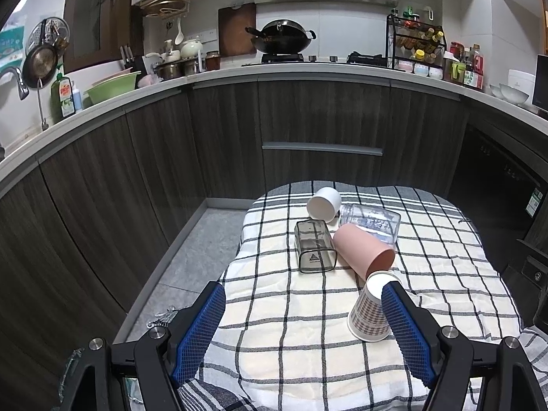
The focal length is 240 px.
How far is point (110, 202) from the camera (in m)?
0.63
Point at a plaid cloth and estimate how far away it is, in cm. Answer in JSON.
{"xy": [283, 349], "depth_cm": 31.0}
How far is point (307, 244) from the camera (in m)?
0.48
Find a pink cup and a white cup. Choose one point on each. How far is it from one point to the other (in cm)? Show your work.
Pink cup: pixel (367, 254), depth ~ 38.1 cm
White cup: pixel (322, 207), depth ~ 52.9 cm
Gap in the image plane ~ 10.7 cm
Depth gap = 52.9 - 38.1 = 14.8 cm
Total distance = sqrt(gap in the image plane**2 + depth gap**2) = sqrt(10.7**2 + 14.8**2) = 18.3 cm
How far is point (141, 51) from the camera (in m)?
1.10
